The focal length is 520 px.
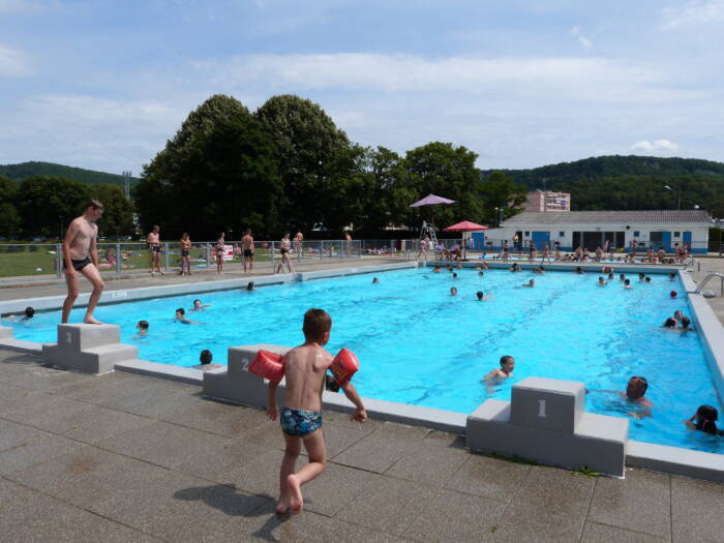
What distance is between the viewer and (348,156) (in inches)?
1753

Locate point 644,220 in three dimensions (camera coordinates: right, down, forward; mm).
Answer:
(25013, -4481, 46406)

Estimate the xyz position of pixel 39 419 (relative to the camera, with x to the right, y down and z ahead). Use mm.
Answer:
(-2897, 1330, 4719)

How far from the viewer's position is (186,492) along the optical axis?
3.38 m

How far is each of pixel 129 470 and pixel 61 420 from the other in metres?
1.44

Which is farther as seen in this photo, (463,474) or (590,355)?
(590,355)

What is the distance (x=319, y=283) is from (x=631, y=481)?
1906 cm

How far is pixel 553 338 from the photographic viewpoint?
13.1 metres

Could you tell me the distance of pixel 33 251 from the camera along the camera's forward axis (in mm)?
17844

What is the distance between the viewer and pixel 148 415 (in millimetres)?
4805

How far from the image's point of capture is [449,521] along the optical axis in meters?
3.02

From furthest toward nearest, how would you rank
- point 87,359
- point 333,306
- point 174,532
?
point 333,306, point 87,359, point 174,532

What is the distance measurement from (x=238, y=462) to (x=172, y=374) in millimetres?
2463

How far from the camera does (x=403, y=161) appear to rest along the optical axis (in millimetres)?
45562

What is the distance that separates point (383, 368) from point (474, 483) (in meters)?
7.30

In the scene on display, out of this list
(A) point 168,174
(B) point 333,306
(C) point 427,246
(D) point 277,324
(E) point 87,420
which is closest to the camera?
(E) point 87,420

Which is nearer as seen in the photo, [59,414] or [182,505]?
[182,505]

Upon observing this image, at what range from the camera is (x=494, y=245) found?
52156mm

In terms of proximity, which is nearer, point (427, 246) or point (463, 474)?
point (463, 474)

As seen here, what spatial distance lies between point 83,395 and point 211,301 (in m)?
11.5

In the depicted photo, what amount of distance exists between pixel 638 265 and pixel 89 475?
29584 mm

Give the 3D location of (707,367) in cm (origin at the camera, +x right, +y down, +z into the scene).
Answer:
(576, 160, 873)

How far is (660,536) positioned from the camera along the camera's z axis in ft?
9.25
